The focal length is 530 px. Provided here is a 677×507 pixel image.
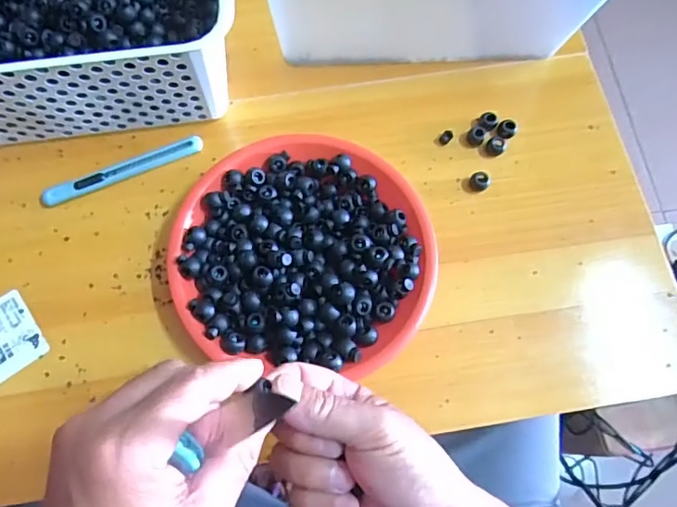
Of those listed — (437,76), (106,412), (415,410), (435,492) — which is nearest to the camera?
(106,412)

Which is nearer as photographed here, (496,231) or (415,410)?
(415,410)

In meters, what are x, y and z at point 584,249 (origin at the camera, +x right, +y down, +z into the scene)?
(0.194, -0.003, 0.429)

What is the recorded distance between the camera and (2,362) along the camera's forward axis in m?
0.381

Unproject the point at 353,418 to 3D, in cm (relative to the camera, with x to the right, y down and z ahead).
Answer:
(0.7, 8.4, 26.9)

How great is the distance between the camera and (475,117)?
461 millimetres

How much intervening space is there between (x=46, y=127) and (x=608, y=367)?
0.476 metres

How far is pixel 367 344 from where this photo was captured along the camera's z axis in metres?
0.378

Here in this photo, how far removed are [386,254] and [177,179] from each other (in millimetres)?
188

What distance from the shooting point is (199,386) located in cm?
23.4

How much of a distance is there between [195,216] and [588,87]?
365 millimetres

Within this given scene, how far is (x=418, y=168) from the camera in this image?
450 mm

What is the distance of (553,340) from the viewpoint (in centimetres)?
41.0

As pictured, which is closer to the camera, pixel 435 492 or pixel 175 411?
pixel 175 411

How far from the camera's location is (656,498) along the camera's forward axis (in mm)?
883

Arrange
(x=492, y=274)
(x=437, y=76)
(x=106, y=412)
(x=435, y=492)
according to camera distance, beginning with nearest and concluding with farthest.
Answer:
(x=106, y=412) → (x=435, y=492) → (x=492, y=274) → (x=437, y=76)

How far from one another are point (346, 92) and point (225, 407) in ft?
1.041

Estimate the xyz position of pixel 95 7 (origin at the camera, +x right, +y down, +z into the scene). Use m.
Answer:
(-0.188, -0.191, 0.397)

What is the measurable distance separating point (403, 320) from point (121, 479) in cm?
22.9

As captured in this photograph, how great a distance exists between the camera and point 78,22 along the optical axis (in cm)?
39.4

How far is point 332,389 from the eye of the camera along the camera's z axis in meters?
0.306

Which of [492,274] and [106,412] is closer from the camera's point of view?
[106,412]

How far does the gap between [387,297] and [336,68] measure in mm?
227
